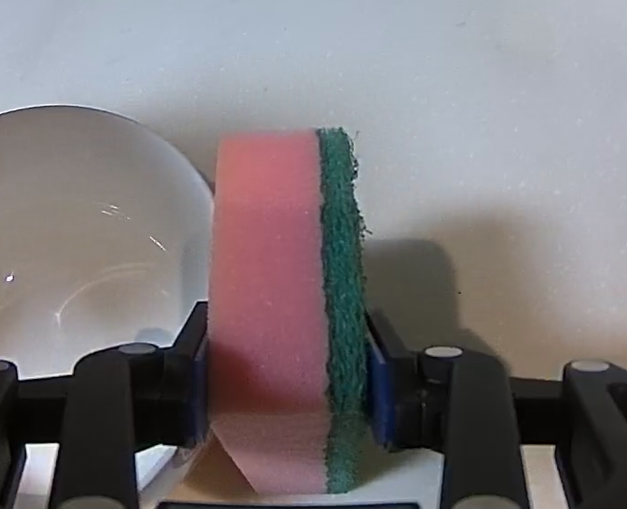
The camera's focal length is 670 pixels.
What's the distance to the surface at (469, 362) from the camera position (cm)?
Somewhere near 9.5 centimeters.
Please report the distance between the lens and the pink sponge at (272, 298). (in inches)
It's roughly 5.1 inches from the lens.
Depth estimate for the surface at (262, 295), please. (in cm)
12.9 centimeters from the camera.
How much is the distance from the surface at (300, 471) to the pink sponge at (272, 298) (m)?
Around 0.057 meters.
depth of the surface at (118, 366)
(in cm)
9.2 centimeters from the camera.
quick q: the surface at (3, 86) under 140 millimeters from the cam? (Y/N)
N
